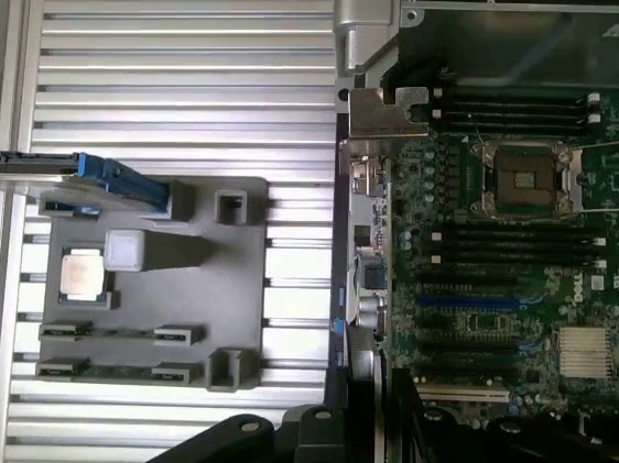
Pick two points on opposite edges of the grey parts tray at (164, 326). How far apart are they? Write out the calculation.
Actual size ≈ 21.3 cm
Opposite edges: (48, 274), (262, 285)
Apparent size = √((262 − 48)² + (285 − 274)²) = 214 px
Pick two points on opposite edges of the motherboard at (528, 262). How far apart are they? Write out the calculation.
Actual size ≈ 30.1 cm
Opposite edges: (525, 89), (532, 412)
Apparent size = √((532 − 525)² + (412 − 89)²) = 323 px
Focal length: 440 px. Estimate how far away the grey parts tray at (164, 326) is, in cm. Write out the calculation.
Distance from the camera = focal length × actual size ÷ apparent size = 440 × 21.3 ÷ 214 = 43.8 cm
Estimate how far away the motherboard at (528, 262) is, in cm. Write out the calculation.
Distance from the camera = focal length × actual size ÷ apparent size = 440 × 30.1 ÷ 323 = 41.0 cm
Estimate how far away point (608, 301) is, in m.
0.40
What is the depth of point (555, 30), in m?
0.31
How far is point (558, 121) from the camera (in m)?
0.41
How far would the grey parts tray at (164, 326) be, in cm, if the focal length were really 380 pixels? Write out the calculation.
Distance from the camera = focal length × actual size ÷ apparent size = 380 × 21.3 ÷ 214 = 37.8 cm
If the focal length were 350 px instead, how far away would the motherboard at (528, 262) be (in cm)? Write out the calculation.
Distance from the camera = focal length × actual size ÷ apparent size = 350 × 30.1 ÷ 323 = 32.6 cm
